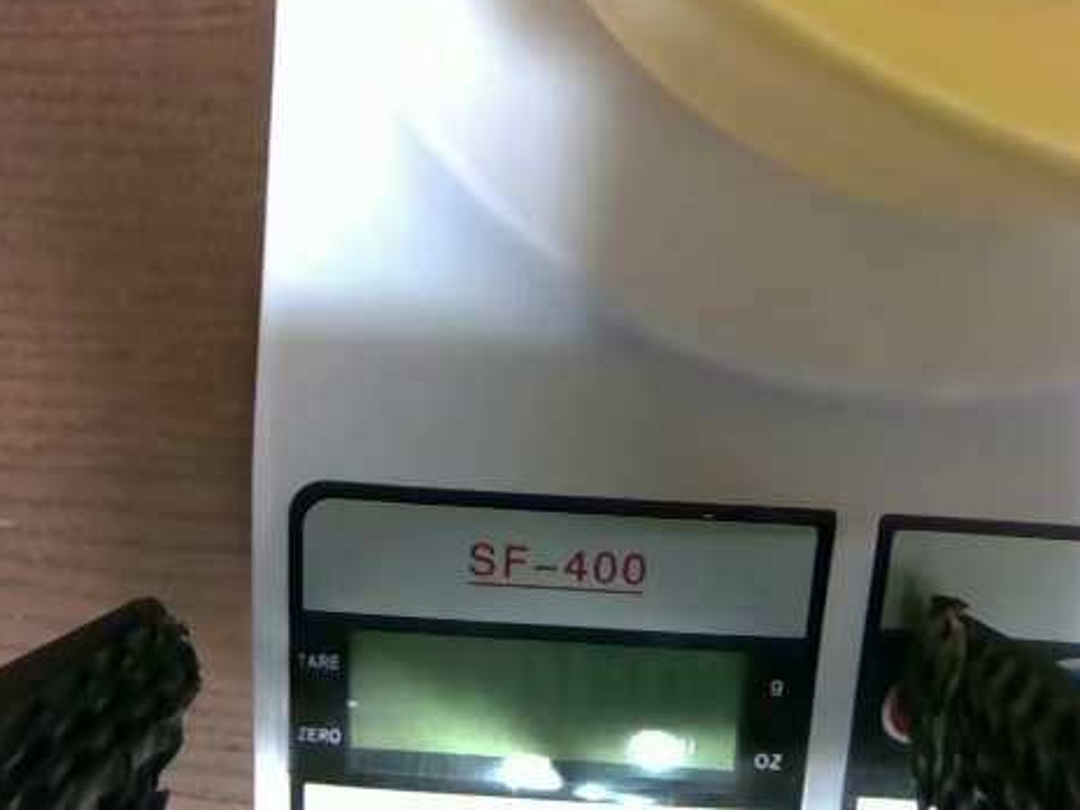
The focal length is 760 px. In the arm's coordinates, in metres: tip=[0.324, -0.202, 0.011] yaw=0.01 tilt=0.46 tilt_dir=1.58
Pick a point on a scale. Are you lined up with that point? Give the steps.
Scale: at (527, 441)
Where the gripper would land: (547, 656)
Gap right in the image ≈ -0.003 m
Gap up in the image ≈ 0.028 m
Image right, in the arm's axes = (cos(yaw), sin(yaw)) = (cos(0.01), sin(0.01)) = (1.000, 0.010)
Image up, in the arm's axes = (-sin(yaw), cos(yaw)) = (-0.010, 1.000)
Move = gap right × image right + gap up × image up = -0.003 × (1.000, 0.010) + 0.028 × (-0.010, 1.000) = (-0.003, 0.028) m
Goal = tip + move = (0.324, -0.202) + (-0.003, 0.028) = (0.321, -0.174) m
Length of the move = √((-0.003)² + 0.028²) = 0.028 m
Lined up (within 0.02 m)? 0.028 ≥ 0.02, so no
